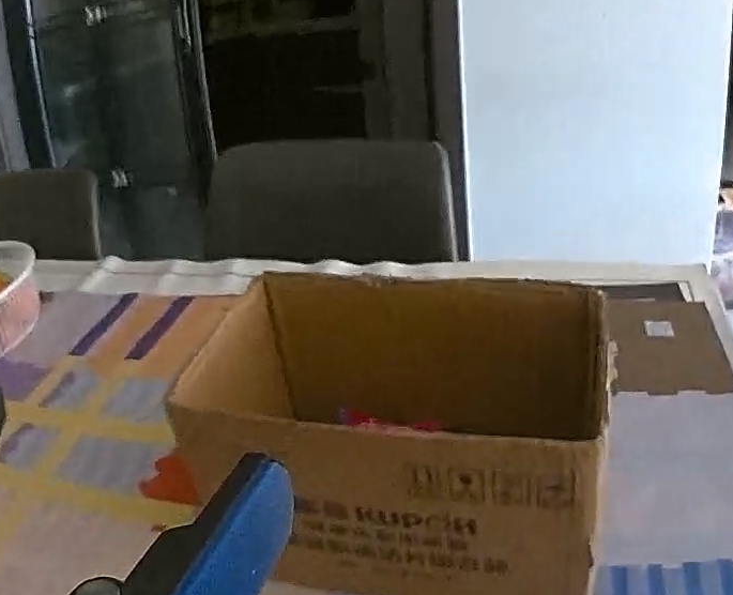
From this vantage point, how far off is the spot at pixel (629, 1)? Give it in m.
Approximately 1.200 meters
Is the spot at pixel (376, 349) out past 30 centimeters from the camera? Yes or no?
Yes
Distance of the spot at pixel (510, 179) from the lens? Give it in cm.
Approximately 146.5 centimeters
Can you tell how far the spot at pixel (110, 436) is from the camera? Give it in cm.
Approximately 56.2 centimeters
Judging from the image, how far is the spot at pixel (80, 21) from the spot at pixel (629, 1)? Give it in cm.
Approximately 154.1 centimeters
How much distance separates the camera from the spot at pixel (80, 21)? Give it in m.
Approximately 1.743 meters
